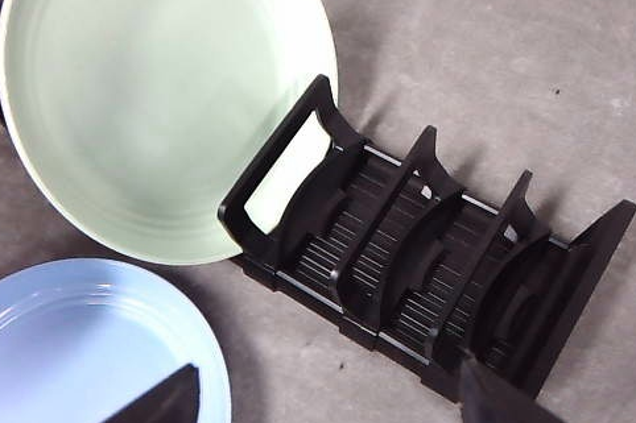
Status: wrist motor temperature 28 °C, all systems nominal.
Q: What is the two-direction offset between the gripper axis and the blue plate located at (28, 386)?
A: It needs 180 mm to the left and 141 mm down.
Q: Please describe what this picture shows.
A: The picture shows a black rack with upright dividers on a mottled grey surface, beside a pale green plate and a light blue plate, with two dark gripper fingers visible at the lower edge.
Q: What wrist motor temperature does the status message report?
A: The reported wrist motor temperature is 28 °C.
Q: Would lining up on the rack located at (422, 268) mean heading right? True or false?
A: true
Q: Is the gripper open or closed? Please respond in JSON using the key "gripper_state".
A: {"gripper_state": "open"}
